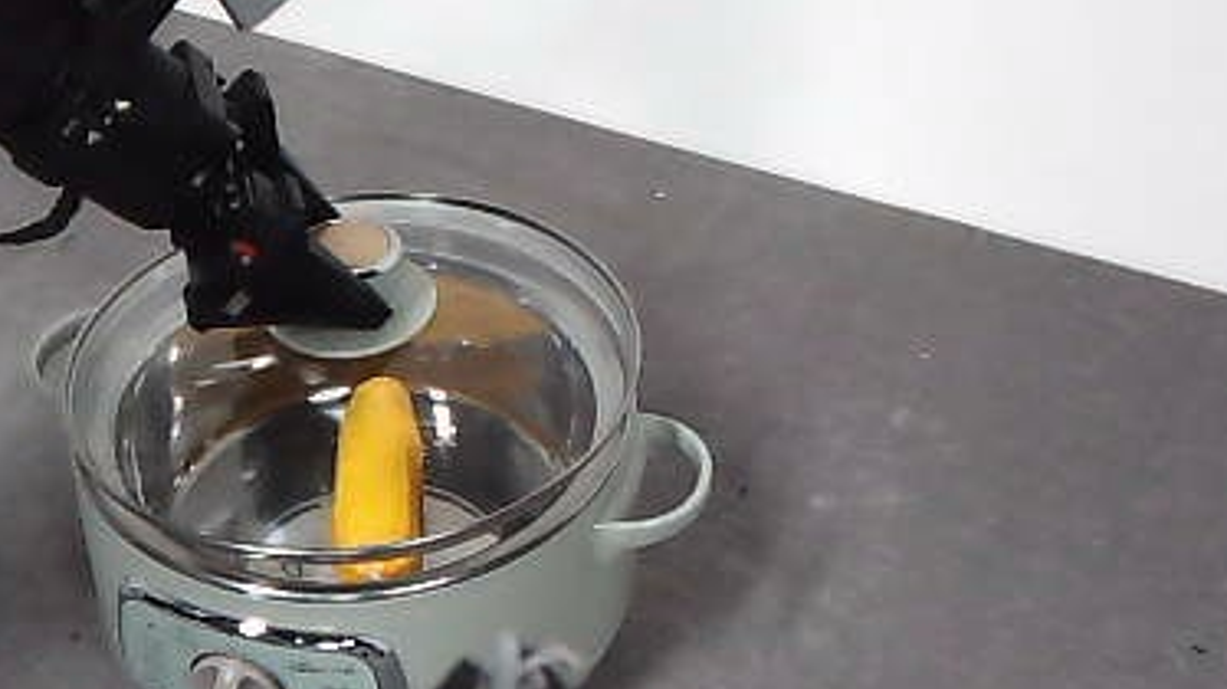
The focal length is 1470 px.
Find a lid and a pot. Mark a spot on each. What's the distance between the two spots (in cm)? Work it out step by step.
Lid: pixel (208, 431), depth ≈ 69.1 cm
Pot: pixel (287, 644), depth ≈ 55.0 cm
Offset in the image plane ≈ 9.7 cm
Depth offset = 69.1 − 55.0 = 14.1 cm
Straight-line distance = √(offset in the image plane² + depth offset²) = √(9.7² + 14.1²) = 17.1 cm
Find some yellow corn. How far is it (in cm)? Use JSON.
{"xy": [375, 510], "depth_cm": 62.8}
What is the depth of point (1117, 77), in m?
0.847
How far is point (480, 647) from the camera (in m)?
0.571
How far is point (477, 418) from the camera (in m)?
0.710
